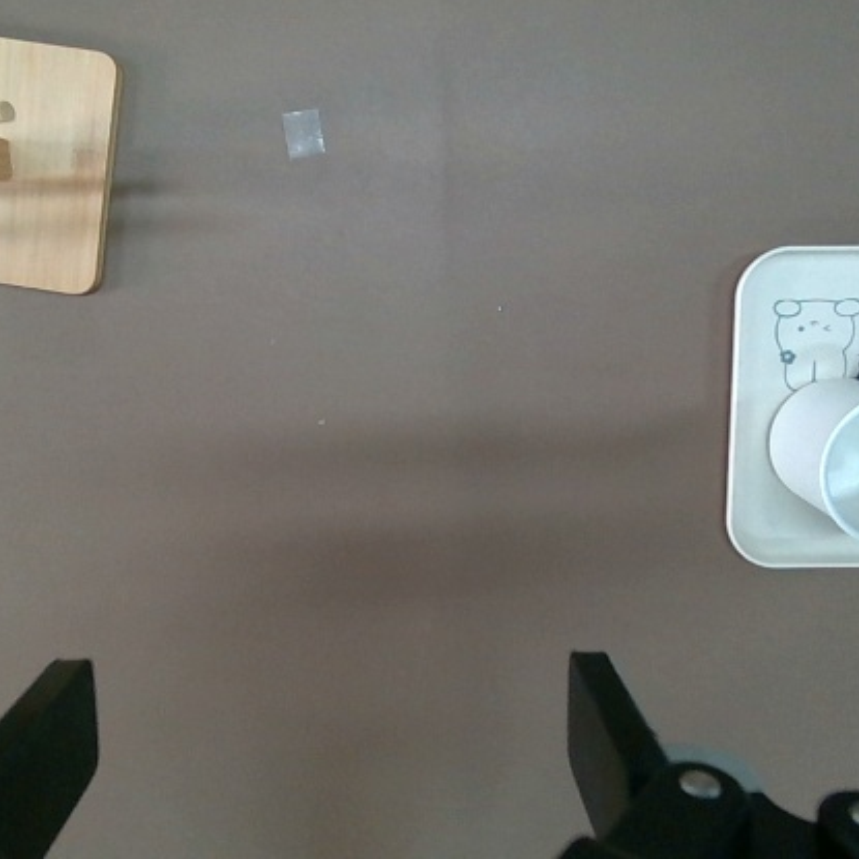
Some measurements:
1. how far r the fingers from the small pale scrap located at <305, 139>
I need it in inches.
16.8 inches
